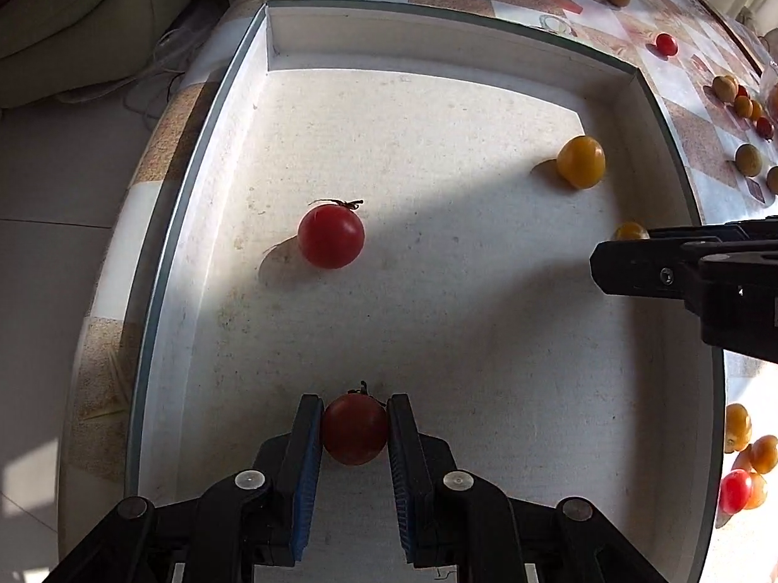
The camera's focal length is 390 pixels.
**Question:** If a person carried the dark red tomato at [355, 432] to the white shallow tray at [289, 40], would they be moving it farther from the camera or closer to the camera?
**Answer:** farther

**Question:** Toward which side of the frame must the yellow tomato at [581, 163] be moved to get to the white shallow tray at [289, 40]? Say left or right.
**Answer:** left

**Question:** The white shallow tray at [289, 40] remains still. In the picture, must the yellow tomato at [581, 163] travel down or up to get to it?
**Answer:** up

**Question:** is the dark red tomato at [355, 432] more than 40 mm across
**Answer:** no

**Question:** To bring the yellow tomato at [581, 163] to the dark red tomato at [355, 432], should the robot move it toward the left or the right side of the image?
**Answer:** left

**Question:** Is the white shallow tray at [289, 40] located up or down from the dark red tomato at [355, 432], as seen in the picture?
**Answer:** up

